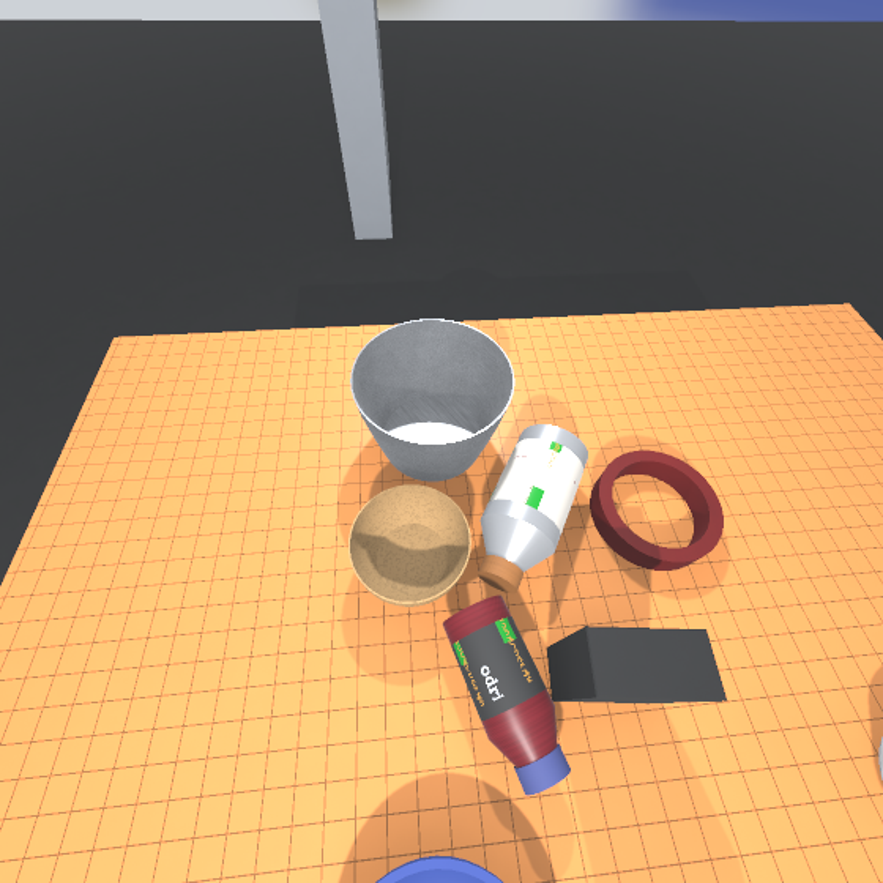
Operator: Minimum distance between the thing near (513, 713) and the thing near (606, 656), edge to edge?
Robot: About 0.5 centimetres.
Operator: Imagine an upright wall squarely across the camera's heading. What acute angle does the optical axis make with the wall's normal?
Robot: About 57 deg.
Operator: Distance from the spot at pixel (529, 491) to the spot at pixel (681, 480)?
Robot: About 15.2 centimetres.
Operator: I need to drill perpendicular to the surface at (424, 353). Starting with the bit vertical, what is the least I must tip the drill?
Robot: About 80 deg.
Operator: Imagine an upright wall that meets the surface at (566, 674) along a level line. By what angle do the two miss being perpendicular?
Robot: About 90 deg.
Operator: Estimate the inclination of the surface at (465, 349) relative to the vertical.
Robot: About 9 deg.
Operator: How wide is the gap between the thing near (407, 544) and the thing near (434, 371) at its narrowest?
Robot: About 1.6 centimetres.
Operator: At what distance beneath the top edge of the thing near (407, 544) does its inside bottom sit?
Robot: About 4.1 centimetres.
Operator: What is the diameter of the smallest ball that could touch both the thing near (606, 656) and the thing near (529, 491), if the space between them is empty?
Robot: About 3.9 centimetres.
